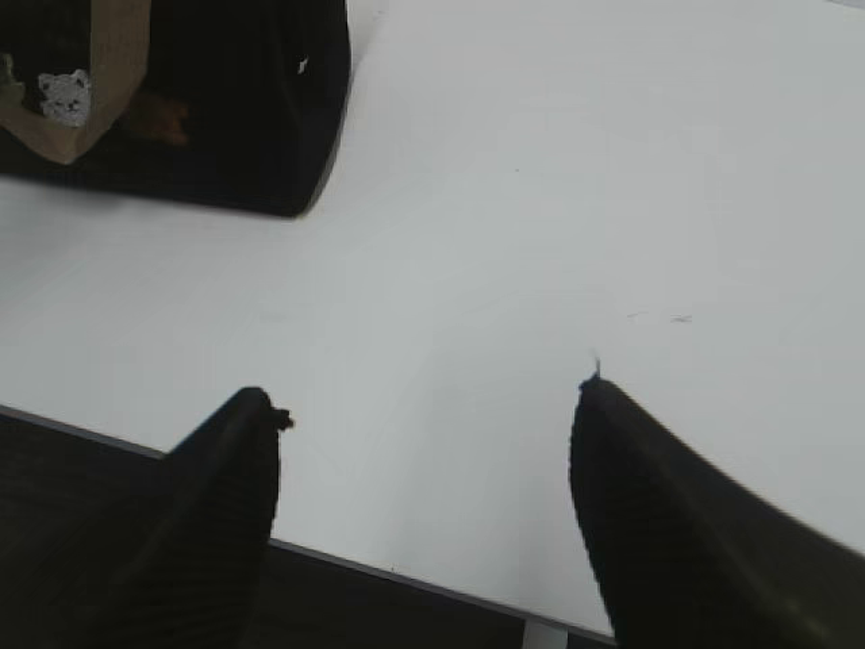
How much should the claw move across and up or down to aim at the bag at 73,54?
Left 17.5 centimetres / up 4.6 centimetres.

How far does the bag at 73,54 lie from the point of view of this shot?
33.9 centimetres.

